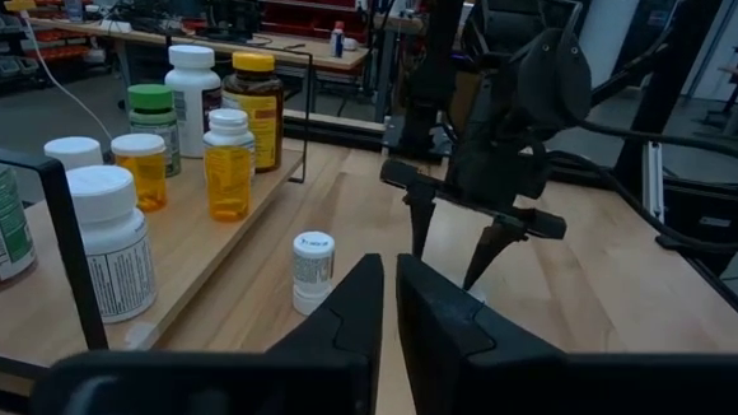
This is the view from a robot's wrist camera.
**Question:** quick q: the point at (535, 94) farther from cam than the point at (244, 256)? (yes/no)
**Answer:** No.

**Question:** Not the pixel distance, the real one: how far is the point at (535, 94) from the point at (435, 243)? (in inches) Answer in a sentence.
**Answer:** It's about 8.9 inches.

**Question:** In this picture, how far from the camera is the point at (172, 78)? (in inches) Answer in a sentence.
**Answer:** Its depth is about 18.7 inches.

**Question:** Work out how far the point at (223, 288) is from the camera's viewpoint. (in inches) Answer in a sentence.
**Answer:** It's 14.8 inches away.

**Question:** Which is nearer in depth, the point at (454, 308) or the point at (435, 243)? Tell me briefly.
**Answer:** The point at (454, 308), by the look of it.

